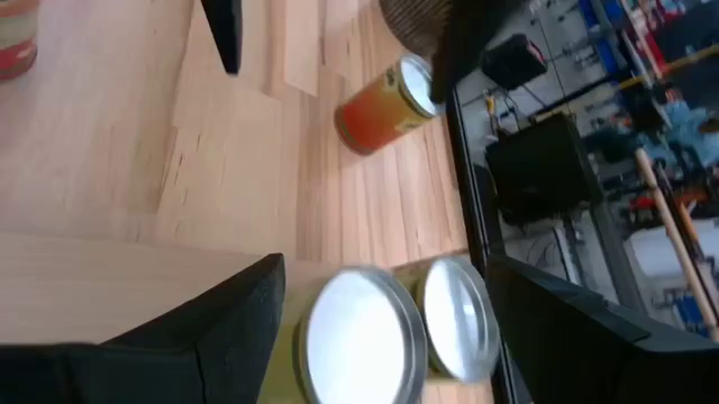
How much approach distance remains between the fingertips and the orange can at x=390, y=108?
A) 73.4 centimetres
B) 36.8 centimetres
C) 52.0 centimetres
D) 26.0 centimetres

D

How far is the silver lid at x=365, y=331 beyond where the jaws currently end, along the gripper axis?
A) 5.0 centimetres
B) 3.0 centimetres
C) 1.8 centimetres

B

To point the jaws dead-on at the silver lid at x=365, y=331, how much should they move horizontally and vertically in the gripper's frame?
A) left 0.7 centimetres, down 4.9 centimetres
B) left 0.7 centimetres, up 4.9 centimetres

A

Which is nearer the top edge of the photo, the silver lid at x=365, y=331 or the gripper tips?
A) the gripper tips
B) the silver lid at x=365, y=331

A

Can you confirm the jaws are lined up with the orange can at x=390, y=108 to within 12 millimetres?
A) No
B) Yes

A

